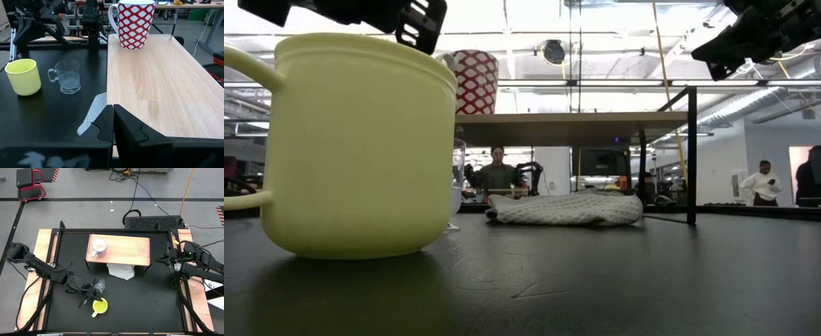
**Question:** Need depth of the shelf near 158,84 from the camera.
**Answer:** 27.6 cm from the camera.

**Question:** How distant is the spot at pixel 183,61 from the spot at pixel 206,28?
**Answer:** Close to 510.4 cm.

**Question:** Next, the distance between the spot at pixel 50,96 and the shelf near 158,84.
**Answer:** Around 32.6 cm, point to point.

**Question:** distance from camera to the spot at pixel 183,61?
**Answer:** Around 34.6 cm.

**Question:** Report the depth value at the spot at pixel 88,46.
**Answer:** The spot at pixel 88,46 sits about 73.7 cm away.

